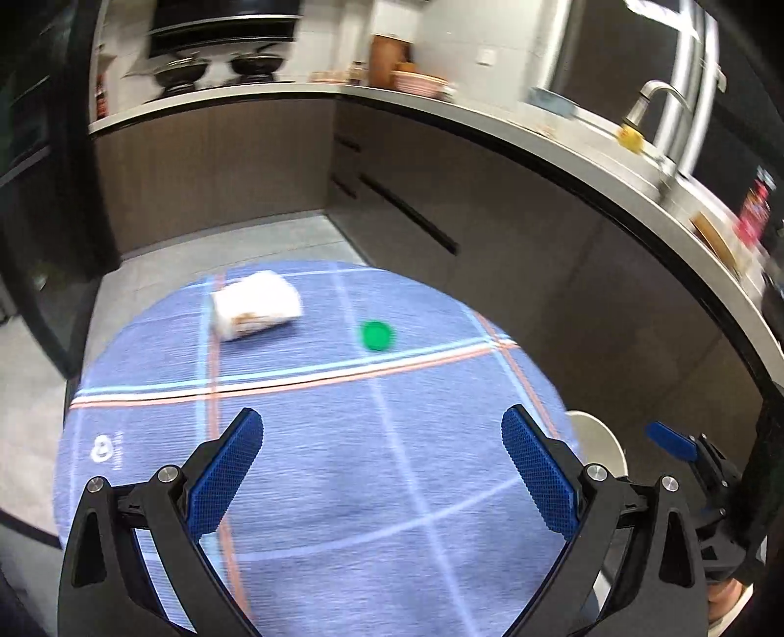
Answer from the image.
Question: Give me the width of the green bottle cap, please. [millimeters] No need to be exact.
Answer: 38 mm.

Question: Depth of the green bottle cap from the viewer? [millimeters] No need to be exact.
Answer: 328 mm.

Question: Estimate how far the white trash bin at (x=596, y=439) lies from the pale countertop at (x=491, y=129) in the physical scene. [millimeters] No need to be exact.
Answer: 731 mm.

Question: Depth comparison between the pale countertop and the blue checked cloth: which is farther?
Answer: The pale countertop.

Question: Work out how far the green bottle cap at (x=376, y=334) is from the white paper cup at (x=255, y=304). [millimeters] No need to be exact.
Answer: 132 mm.

